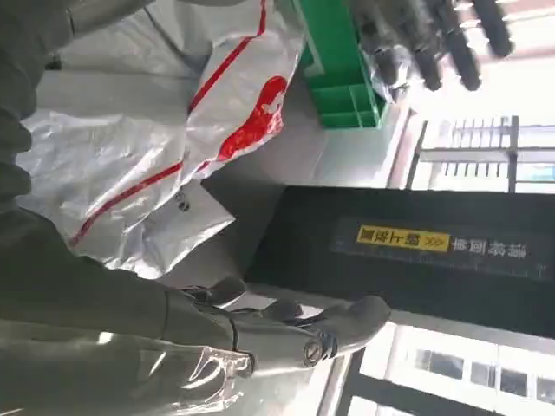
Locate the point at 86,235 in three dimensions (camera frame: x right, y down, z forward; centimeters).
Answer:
(-10.3, 1.5, 20.4)

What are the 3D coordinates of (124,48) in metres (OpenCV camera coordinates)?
(-0.082, -0.085, 0.203)

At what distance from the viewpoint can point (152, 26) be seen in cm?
20.8

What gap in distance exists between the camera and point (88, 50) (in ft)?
0.630

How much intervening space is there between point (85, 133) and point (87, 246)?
0.063 metres

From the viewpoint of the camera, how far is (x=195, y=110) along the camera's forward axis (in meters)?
0.213

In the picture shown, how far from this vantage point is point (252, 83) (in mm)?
232

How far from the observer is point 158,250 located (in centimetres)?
24.0

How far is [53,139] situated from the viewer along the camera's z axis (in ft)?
0.570

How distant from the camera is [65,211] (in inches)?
7.47

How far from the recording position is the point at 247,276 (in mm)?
437

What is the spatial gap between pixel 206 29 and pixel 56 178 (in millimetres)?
116

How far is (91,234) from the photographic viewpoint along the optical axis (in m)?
0.205

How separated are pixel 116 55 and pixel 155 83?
23mm

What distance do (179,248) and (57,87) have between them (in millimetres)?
113

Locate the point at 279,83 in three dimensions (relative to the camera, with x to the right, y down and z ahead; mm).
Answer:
(2, -82, 246)
